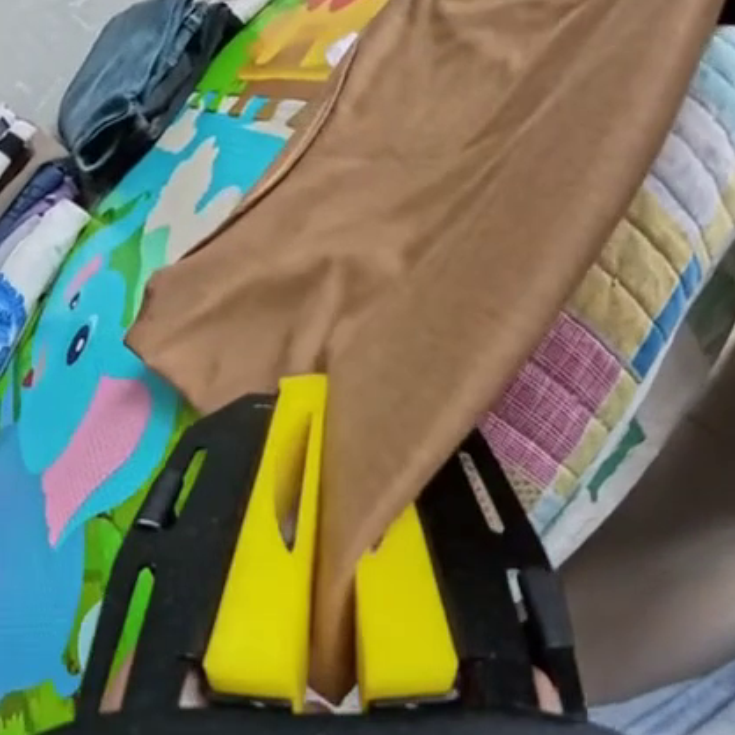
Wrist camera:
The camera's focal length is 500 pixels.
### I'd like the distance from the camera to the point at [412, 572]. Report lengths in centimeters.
Looks like 8 centimeters.

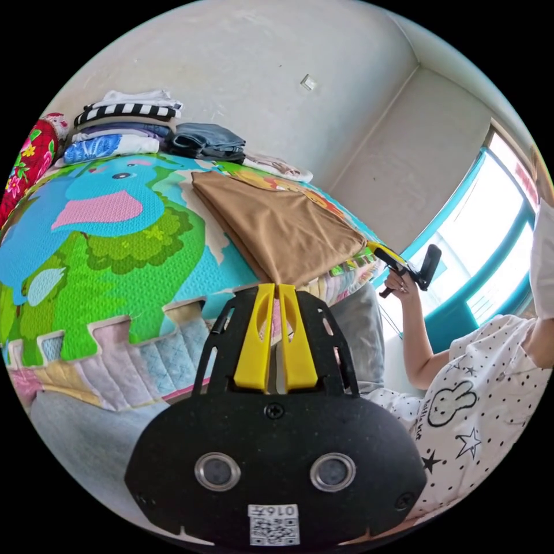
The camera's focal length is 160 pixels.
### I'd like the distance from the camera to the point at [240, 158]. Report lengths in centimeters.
Looks like 66 centimeters.

